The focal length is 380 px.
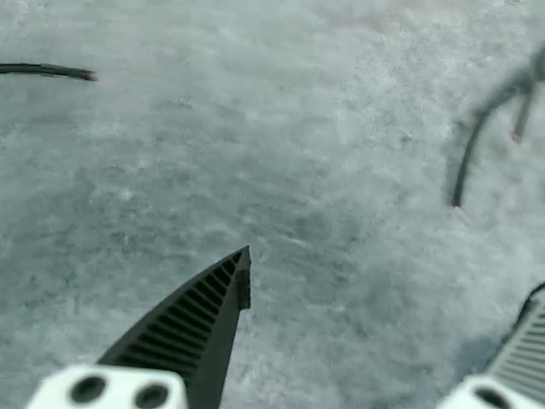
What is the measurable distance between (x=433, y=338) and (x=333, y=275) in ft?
0.176

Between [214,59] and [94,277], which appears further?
[214,59]

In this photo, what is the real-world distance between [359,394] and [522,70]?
184 millimetres

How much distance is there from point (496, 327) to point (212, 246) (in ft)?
0.456

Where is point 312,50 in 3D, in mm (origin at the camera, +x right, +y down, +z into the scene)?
(21, -82, 207)

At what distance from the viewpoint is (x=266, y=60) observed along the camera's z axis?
0.206 metres

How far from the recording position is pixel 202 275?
0.378ft

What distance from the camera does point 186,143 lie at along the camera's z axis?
7.80 inches

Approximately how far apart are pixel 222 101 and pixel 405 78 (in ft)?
0.318

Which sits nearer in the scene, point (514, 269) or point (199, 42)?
point (514, 269)

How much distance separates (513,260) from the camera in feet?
0.606

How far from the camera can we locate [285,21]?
21.0cm

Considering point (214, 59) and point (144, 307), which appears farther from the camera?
point (214, 59)

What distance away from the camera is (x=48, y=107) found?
0.204 metres

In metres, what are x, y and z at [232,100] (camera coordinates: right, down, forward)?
(-0.021, -0.055, 0.202)

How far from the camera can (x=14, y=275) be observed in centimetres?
18.7

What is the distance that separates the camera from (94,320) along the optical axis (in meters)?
0.182

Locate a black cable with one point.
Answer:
(43, 70)
